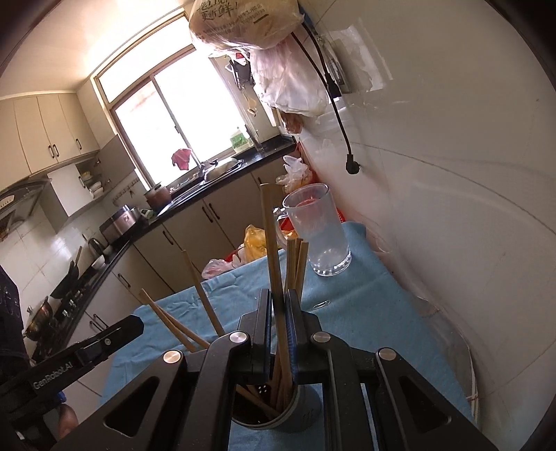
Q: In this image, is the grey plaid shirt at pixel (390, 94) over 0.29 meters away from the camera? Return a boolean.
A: can't see any grey plaid shirt
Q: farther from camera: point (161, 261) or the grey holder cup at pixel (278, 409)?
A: point (161, 261)
